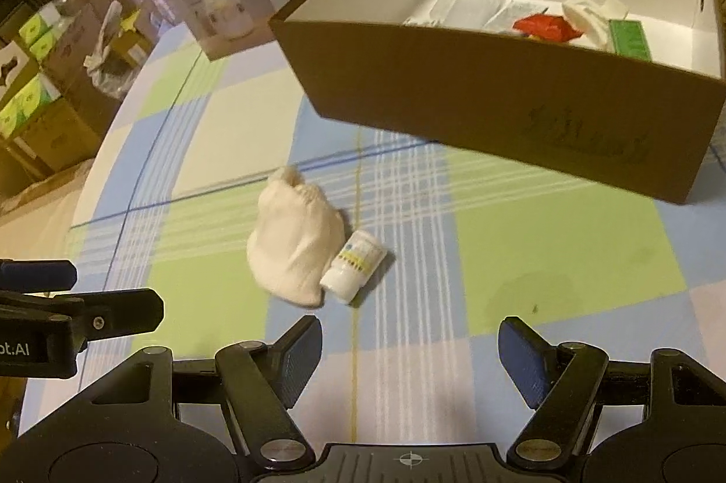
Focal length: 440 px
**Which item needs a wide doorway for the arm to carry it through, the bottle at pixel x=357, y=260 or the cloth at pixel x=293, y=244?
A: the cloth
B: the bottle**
A: the cloth

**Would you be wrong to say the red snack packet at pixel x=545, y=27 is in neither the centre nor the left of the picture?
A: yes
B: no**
B: no

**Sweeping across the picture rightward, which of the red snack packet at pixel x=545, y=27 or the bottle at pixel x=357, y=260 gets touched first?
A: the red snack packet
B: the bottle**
B: the bottle

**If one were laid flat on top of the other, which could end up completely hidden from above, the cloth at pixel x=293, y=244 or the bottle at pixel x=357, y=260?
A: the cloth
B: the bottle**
B: the bottle

